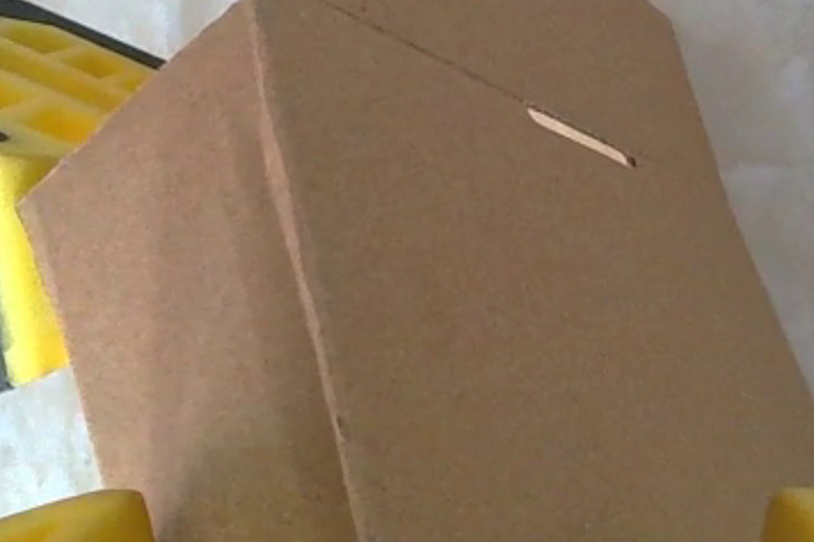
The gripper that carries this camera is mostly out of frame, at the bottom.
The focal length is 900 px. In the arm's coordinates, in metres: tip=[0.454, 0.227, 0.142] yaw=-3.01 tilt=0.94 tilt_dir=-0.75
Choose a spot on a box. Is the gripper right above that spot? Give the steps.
Box: pixel (476, 323)
Going straight down, the gripper lands at: (459, 534)
Gap right in the image ≈ 0.001 m
Gap up in the image ≈ 0.022 m
Image right, in the arm's axes = (cos(yaw), sin(yaw)) = (cos(-3.01), sin(-3.01)) = (-0.991, -0.131)
Image up, in the arm's axes = (-sin(yaw), cos(yaw)) = (0.131, -0.991)
Move = gap right * image right + gap up * image up = 0.001 * (-0.991, -0.131) + 0.022 * (0.131, -0.991) = (0.002, -0.022) m
Target = tip + move = (0.454, 0.227) + (0.002, -0.022) = (0.456, 0.205) m
Length of the move = sqrt(0.002^2 + (-0.022)^2) = 0.022 m
Lined up (within 0.02 m)? 0.022 >= 0.02, so no
